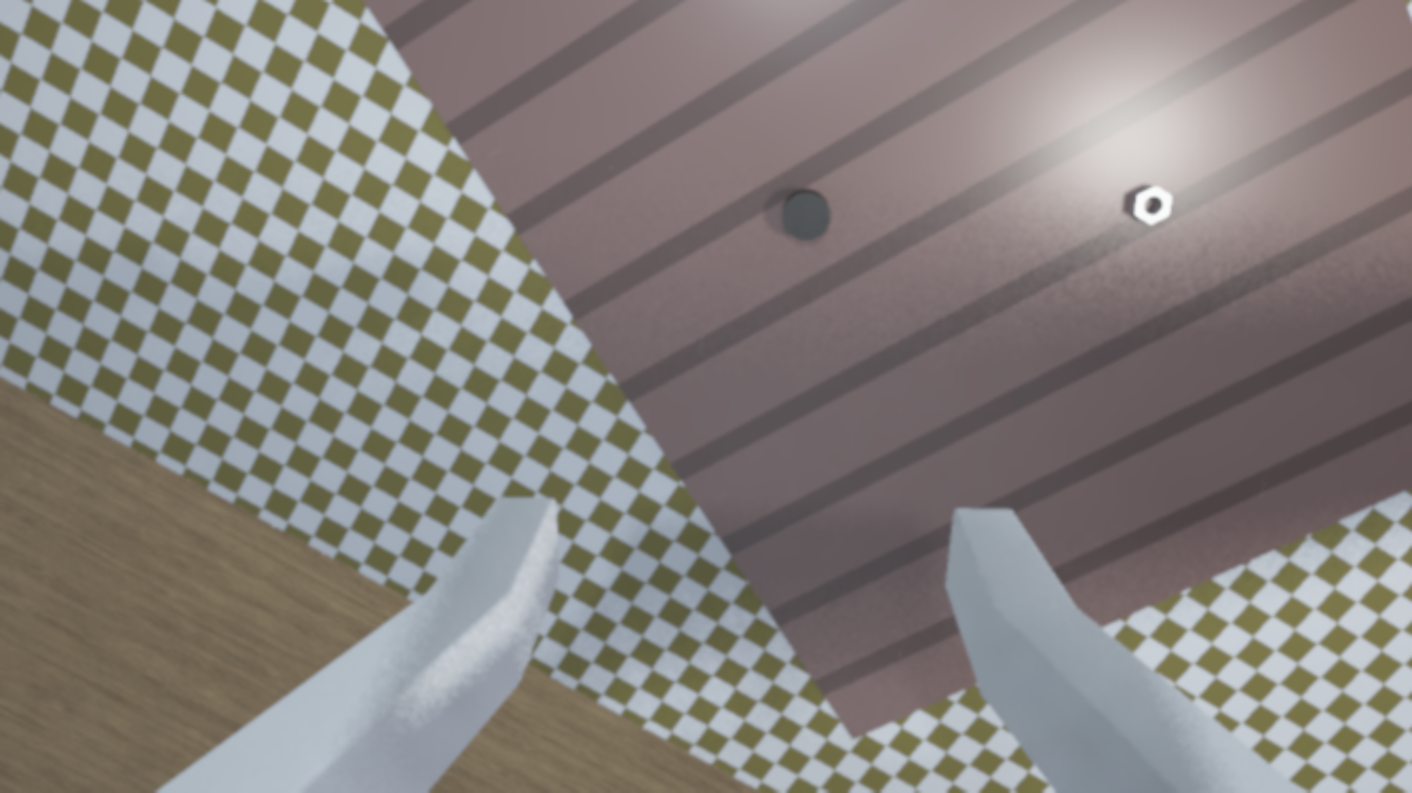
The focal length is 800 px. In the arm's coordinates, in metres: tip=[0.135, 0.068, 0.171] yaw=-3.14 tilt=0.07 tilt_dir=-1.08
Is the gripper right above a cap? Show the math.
Cap: pixel (807, 214)
Spot straight below the gripper: (776, 259)
Gap right in the picture ~ 0.011 m
Gap up in the picture ~ 0.021 m
Picture right, in the arm's axes = (cos(yaw), sin(yaw)) = (cos(-3.14), sin(-3.14)) = (-1.000, -0.002)
Picture up, in the arm's axes = (-sin(yaw), cos(yaw)) = (0.002, -1.000)
Move = gap right * picture right + gap up * picture up = 0.011 * (-1.000, -0.002) + 0.021 * (0.002, -1.000) = (-0.011, -0.021) m
Target = tip + move = (0.135, 0.068) + (-0.011, -0.021) = (0.124, 0.047) m
Distance to move = sqrt((-0.011)**2 + (-0.021)**2) = 0.024 m
Lined up (within 0.02 m)? 0.024 >= 0.02, so no
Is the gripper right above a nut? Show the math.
Nut: pixel (1157, 209)
Spot straight below the gripper: (776, 259)
Gap right in the picture ~ 0.153 m
Gap up in the picture ~ 0.026 m
Picture right, in the arm's axes = (cos(yaw), sin(yaw)) = (cos(-3.14), sin(-3.14)) = (-1.000, -0.002)
Picture up, in the arm's axes = (-sin(yaw), cos(yaw)) = (0.002, -1.000)
Move = gap right * picture right + gap up * picture up = 0.153 * (-1.000, -0.002) + 0.026 * (0.002, -1.000) = (-0.153, -0.026) m
Target = tip + move = (0.135, 0.068) + (-0.153, -0.026) = (-0.018, 0.042) m
Distance to move = sqrt((-0.153)**2 + (-0.026)**2) = 0.155 m
Lined up (within 0.02 m)? 0.155 >= 0.02, so no
